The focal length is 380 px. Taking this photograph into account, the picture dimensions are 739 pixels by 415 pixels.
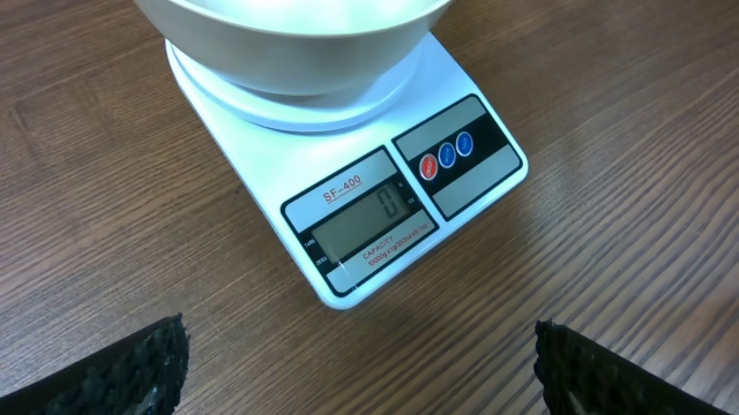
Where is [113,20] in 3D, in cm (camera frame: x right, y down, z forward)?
(-15.8, -11.6, 22.8)

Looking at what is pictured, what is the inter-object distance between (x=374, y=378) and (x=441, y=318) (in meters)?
0.049

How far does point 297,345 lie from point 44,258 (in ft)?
0.427

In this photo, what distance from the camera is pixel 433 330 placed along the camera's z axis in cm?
20.6

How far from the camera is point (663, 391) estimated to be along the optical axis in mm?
62

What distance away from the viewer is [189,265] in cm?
19.2

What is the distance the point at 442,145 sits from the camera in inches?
8.63

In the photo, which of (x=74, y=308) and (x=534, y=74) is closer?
(x=74, y=308)

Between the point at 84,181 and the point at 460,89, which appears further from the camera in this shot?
the point at 460,89

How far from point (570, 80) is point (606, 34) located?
71 millimetres

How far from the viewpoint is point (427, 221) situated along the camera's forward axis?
0.206m

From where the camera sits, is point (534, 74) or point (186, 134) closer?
point (186, 134)

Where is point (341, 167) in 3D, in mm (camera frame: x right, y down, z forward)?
(-15, -22, 200)

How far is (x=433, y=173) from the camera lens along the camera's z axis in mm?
214

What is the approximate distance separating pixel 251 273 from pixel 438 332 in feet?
0.348

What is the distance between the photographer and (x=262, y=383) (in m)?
0.182

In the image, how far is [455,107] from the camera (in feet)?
0.745
